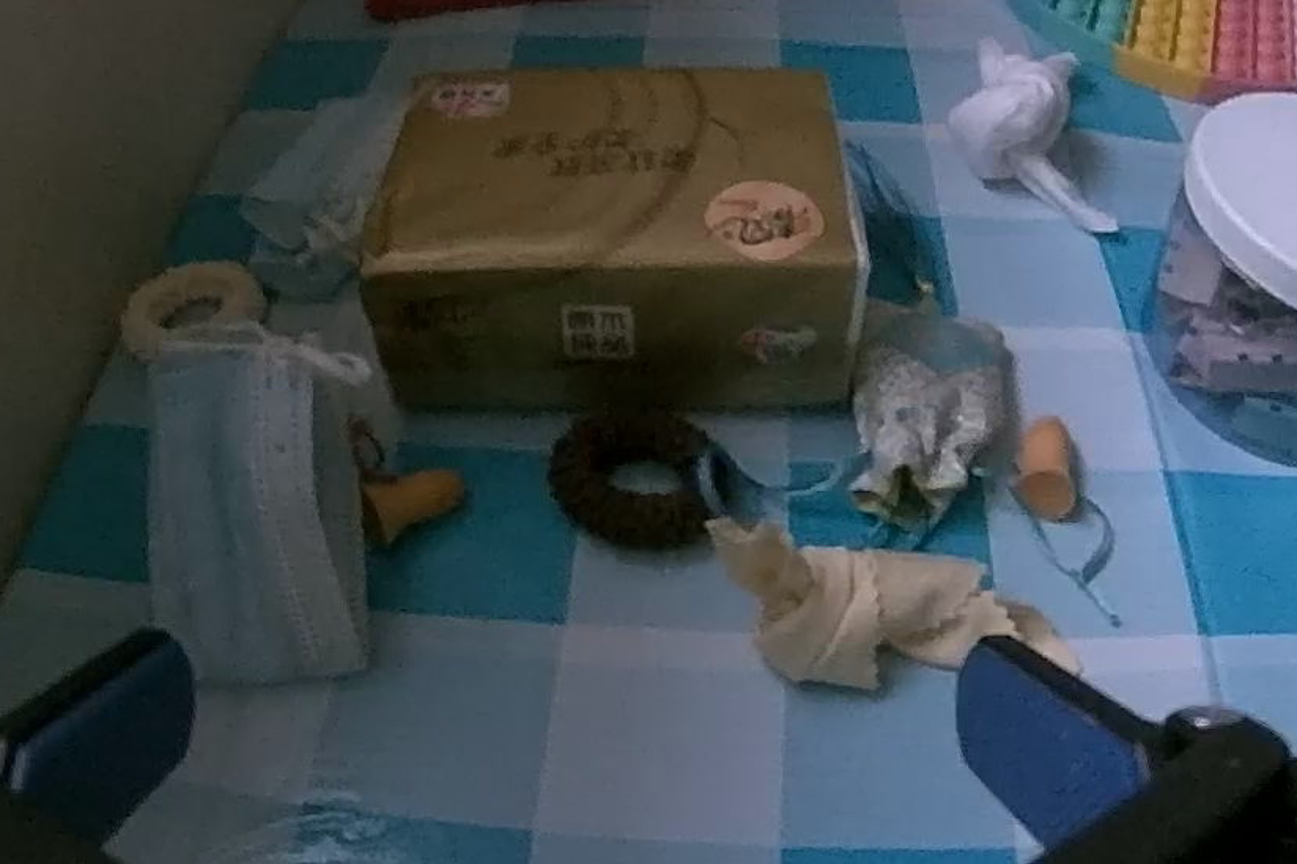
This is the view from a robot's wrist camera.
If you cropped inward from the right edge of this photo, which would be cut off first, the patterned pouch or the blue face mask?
the patterned pouch

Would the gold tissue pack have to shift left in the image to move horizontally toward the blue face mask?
yes

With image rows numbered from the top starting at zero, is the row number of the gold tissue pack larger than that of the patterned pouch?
no

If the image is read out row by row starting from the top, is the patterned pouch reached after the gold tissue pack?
yes

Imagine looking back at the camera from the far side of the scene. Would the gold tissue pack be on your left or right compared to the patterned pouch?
right

